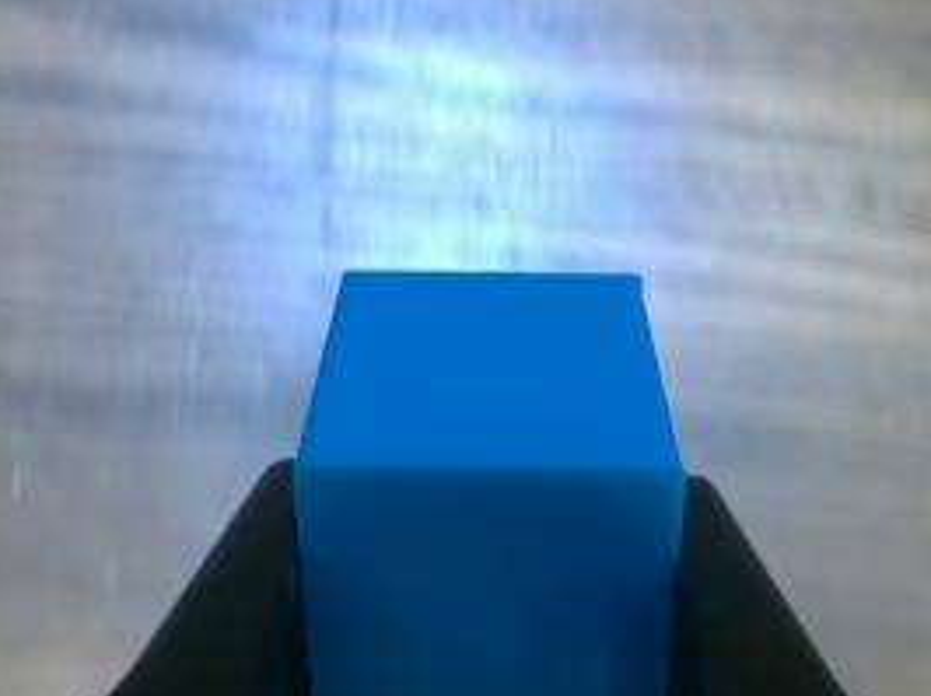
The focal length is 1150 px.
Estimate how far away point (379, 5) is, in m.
0.194
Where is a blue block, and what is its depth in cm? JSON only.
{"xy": [491, 480], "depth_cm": 8.1}
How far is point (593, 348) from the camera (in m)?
0.095
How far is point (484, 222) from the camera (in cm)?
21.0
